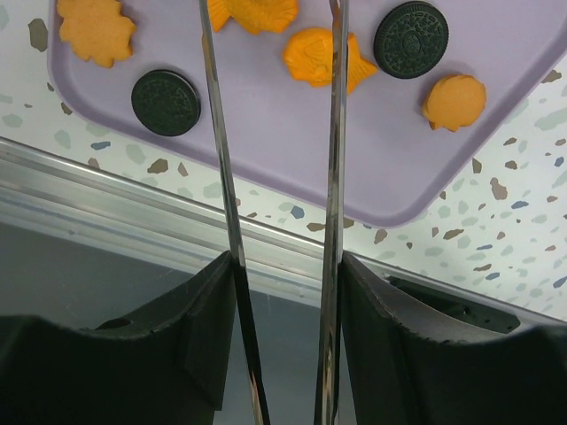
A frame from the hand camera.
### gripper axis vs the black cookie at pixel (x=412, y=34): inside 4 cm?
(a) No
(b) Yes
a

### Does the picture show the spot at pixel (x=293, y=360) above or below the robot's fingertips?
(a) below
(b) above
a

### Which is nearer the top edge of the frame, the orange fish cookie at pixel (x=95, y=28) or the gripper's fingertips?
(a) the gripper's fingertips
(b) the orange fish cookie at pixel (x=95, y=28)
b

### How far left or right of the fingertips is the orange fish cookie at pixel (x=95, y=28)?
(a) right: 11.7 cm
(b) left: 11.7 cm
b

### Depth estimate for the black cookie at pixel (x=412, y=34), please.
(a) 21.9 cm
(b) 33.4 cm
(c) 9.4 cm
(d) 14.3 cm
a

